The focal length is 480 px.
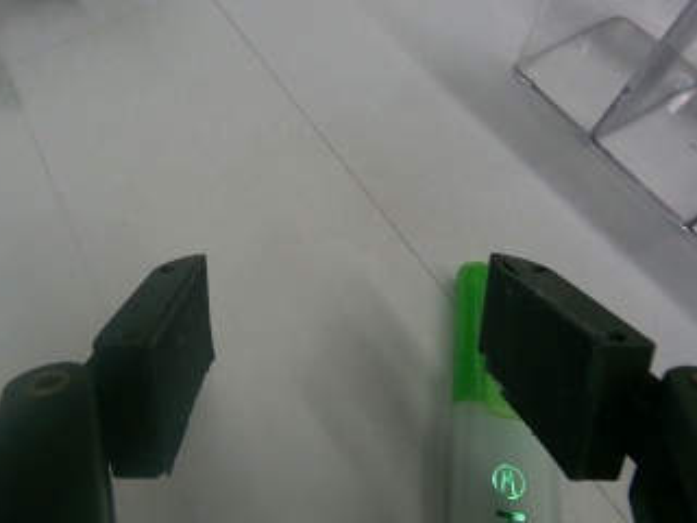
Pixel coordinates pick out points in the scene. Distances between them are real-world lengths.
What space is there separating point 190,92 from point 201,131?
0.021 m

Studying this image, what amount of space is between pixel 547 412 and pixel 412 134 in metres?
0.116

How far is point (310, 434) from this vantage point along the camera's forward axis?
127 millimetres

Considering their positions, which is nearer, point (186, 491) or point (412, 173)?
point (186, 491)

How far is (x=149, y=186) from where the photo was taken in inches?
6.26

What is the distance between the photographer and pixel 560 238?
0.157m

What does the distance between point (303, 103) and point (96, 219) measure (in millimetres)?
85

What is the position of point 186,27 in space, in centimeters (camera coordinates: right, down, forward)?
(-6.9, -9.9, 19.4)

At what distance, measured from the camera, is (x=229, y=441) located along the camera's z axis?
12.5cm

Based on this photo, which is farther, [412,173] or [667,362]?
[412,173]

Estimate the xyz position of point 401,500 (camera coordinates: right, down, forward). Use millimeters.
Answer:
(13, 61, 122)

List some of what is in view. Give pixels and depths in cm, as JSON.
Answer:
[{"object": "green highlighter", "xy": [484, 436], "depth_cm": 11.6}]

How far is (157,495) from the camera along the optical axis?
119 mm

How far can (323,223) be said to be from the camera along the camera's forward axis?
15.5 centimetres

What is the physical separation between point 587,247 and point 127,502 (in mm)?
153

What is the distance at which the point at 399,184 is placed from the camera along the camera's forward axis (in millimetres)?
163

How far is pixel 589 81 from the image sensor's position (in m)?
0.184
